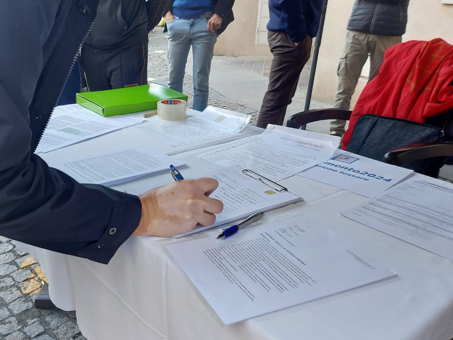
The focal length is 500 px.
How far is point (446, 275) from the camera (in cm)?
67.4
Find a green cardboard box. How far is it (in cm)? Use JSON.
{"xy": [127, 99], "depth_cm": 133.2}
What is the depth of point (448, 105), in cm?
136.9
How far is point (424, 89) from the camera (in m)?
1.458
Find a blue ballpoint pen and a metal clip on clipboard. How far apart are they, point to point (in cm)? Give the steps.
Blue ballpoint pen: pixel (240, 225), depth ≈ 76.1 cm
Metal clip on clipboard: pixel (265, 180), depth ≈ 89.4 cm
Gap in the image plane ≈ 9.9 cm
Depth gap = 89.4 − 76.1 = 13.3 cm
Straight-line distance = √(gap in the image plane² + depth gap²) = √(9.9² + 13.3²) = 16.6 cm
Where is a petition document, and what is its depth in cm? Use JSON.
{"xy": [273, 267], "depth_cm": 67.7}
